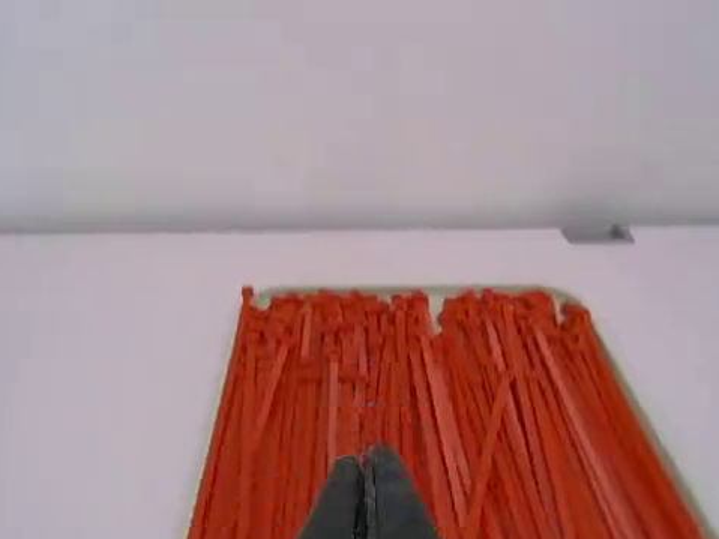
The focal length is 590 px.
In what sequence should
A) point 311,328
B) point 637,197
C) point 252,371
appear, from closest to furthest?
1. point 252,371
2. point 311,328
3. point 637,197

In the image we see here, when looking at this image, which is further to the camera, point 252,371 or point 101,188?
point 101,188

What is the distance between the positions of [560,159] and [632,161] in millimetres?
74

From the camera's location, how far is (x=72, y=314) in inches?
17.84

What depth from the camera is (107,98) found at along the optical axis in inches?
20.62

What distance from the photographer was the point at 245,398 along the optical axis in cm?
36.5

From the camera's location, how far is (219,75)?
0.52 meters

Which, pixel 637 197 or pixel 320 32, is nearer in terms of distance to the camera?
pixel 320 32

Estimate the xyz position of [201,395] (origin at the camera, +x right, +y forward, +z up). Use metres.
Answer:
(-0.102, 0.379, -0.081)

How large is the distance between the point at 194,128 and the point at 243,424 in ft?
1.00

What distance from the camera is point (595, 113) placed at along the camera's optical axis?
553 mm

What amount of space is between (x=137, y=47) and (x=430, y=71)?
25.6cm

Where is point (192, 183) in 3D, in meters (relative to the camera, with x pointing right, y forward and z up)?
(-0.162, 0.569, 0.083)

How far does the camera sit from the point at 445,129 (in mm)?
554

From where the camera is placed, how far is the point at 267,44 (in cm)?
50.8

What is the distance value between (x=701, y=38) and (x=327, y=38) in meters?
0.34

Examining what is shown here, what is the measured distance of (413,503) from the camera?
0.239 ft

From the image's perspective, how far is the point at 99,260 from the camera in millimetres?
521

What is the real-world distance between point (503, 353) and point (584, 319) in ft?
0.24

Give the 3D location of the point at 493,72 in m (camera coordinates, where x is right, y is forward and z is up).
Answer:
(0.121, 0.530, 0.179)

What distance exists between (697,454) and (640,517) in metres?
0.07

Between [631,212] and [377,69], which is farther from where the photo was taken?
[631,212]

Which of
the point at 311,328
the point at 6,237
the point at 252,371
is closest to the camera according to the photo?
the point at 252,371
